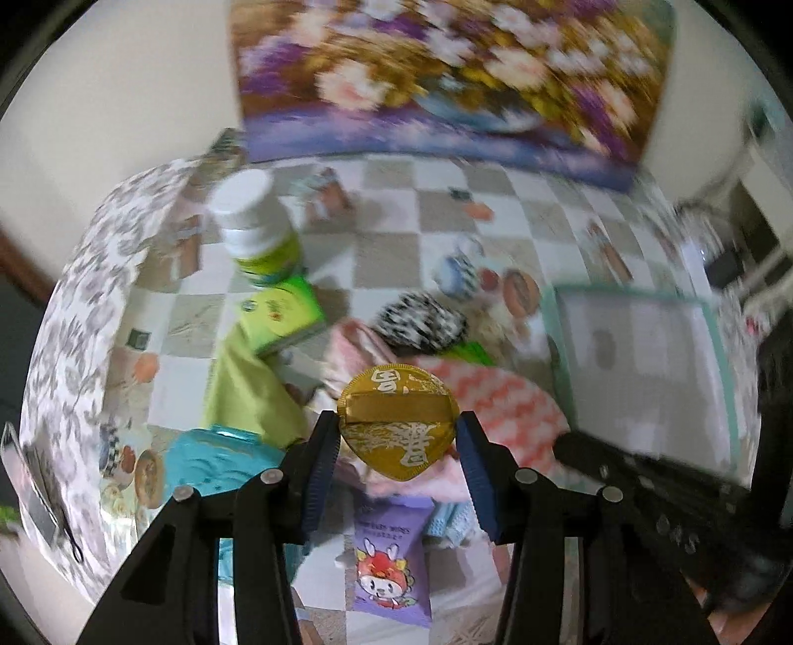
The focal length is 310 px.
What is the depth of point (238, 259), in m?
0.210
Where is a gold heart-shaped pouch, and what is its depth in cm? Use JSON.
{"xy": [396, 422], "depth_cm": 11.9}
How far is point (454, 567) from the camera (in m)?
0.176
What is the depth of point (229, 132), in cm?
34.7
